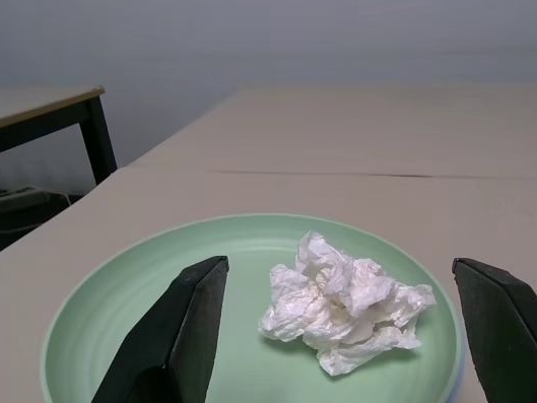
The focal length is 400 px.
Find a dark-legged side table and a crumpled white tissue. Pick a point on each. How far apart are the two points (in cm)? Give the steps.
Dark-legged side table: pixel (39, 111), depth ≈ 86.3 cm
Crumpled white tissue: pixel (343, 303), depth ≈ 18.2 cm
Gap in the image plane ≈ 66.7 cm
Depth gap = 86.3 - 18.2 = 68.1 cm
Total distance = √(gap in the image plane² + depth gap²) = √(66.7² + 68.1²) = 95.3 cm
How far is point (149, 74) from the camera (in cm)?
141.8
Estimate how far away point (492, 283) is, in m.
0.098
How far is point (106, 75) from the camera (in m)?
1.445
